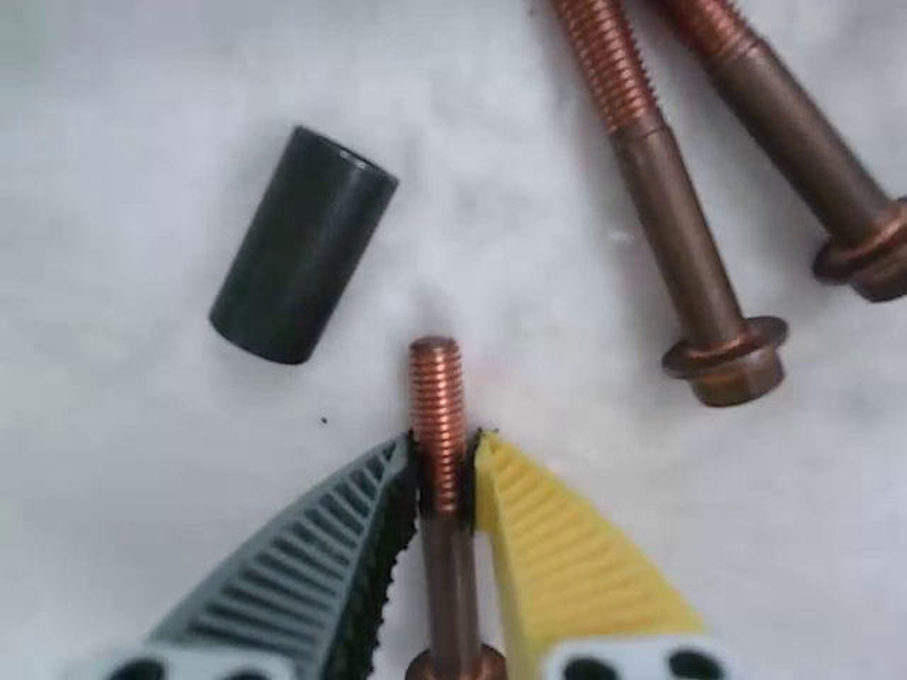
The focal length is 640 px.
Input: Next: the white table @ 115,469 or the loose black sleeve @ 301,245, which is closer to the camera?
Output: loose black sleeve
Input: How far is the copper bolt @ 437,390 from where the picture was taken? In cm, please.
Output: 11
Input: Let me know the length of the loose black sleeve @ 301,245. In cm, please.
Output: 4
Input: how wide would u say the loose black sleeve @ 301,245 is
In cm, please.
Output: 2
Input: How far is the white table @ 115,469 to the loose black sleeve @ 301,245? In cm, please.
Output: 6
